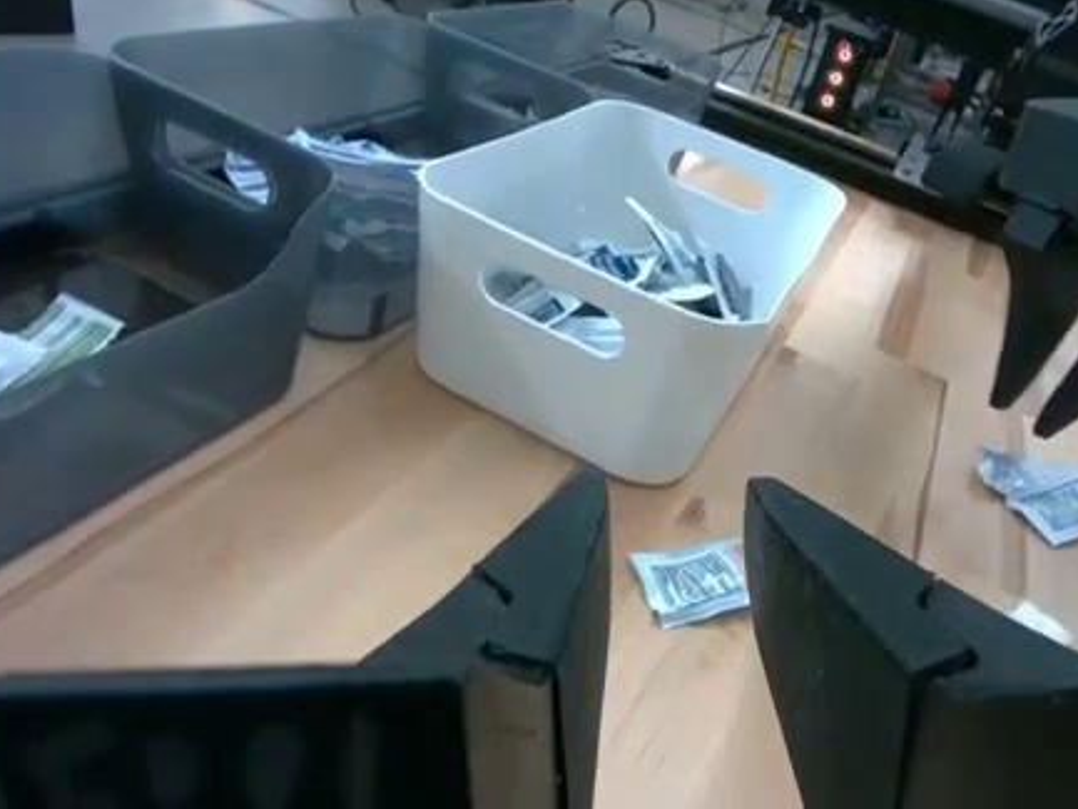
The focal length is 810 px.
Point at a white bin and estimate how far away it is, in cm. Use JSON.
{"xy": [519, 197], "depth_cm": 37.5}
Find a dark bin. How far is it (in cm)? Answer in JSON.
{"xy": [3, 190], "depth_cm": 31.5}
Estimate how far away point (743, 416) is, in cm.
37.3
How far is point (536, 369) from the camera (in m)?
0.31
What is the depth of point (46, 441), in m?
0.22
